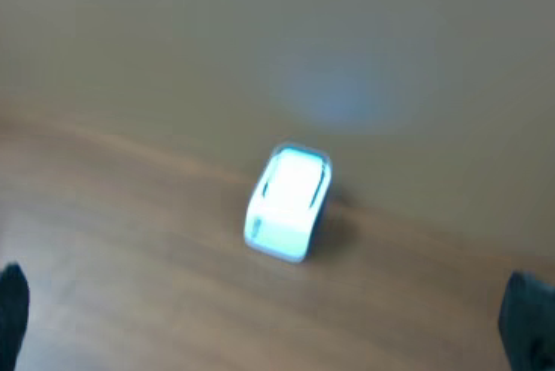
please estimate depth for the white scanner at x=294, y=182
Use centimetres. 67.6 centimetres.
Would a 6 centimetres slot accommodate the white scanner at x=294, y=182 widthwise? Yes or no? No.
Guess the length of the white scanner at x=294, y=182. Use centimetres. 16.1 centimetres.
